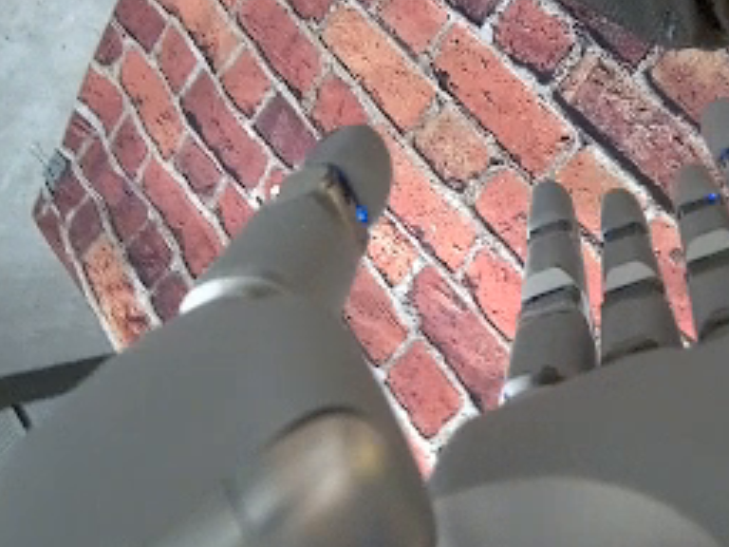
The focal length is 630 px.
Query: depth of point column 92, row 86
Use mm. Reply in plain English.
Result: Measured from the camera, point column 92, row 86 is 1105 mm away.
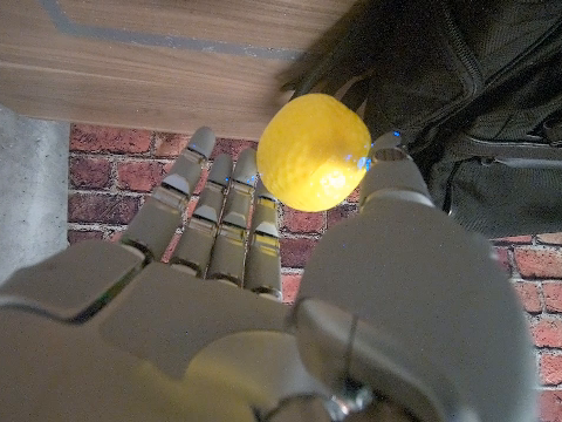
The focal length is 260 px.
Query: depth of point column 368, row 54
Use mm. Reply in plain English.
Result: Measured from the camera, point column 368, row 54 is 295 mm away.
